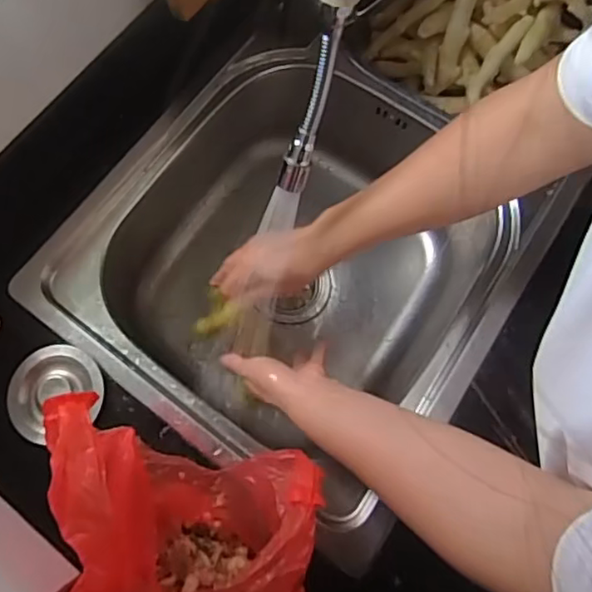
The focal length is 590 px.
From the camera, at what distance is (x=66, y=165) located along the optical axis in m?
0.647

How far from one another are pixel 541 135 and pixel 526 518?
26.6cm

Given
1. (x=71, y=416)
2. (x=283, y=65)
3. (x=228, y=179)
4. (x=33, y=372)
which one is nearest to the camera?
(x=71, y=416)

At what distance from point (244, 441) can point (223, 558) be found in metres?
0.104

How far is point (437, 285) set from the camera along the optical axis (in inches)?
30.49

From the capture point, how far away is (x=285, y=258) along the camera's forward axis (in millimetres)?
550

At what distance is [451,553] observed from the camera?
434 millimetres

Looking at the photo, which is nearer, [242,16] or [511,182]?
[511,182]

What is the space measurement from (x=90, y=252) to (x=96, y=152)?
134 millimetres

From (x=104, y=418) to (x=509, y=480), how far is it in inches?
13.14

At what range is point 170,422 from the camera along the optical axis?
1.797ft

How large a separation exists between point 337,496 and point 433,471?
0.144 meters

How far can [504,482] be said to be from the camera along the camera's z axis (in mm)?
428

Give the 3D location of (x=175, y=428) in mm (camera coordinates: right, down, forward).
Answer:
(-110, 116, 547)

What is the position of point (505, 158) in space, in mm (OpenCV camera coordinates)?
(163, -111, 476)

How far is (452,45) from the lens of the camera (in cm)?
71.6

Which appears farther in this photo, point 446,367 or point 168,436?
point 446,367

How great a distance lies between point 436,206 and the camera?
510 millimetres

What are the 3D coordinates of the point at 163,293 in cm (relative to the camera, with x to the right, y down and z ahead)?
(-17.7, -0.5, 77.3)

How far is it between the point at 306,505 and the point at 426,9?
1.999 ft

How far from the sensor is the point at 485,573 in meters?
0.416

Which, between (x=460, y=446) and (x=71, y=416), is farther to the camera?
(x=460, y=446)

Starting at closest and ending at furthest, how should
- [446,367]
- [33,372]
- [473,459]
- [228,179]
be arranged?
[473,459] → [33,372] → [446,367] → [228,179]
